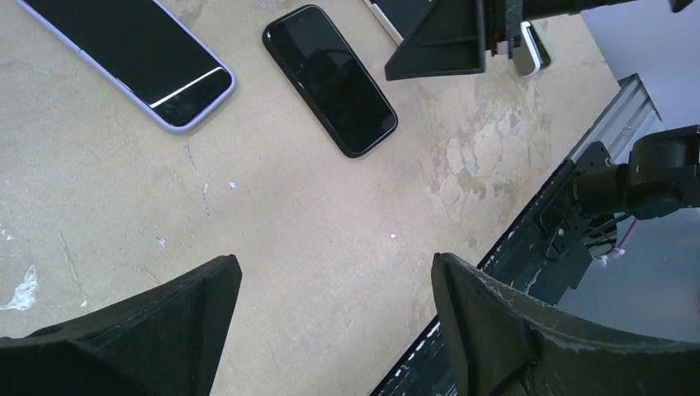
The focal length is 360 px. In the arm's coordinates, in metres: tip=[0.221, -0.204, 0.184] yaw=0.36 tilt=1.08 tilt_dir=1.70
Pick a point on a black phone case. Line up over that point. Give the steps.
Black phone case: at (348, 153)
Going straight down, the gripper lands at: (261, 266)
Error right in the picture ≈ 0.076 m
Error up in the picture ≈ 0.111 m
Picture right, in the arm's axes = (cos(yaw), sin(yaw)) = (cos(0.36), sin(0.36)) = (0.936, 0.352)
Picture up, in the arm's axes = (-sin(yaw), cos(yaw)) = (-0.352, 0.936)
Move = error right * picture right + error up * picture up = 0.076 * (0.936, 0.352) + 0.111 * (-0.352, 0.936) = (0.032, 0.131) m
New position = tip + move = (0.221, -0.204) + (0.032, 0.131) = (0.253, -0.073) m
Length of the move = sqrt(0.032^2 + 0.131^2) = 0.135 m
Lined up to begin with (within 0.02 m)? 0.135 >= 0.02, so no
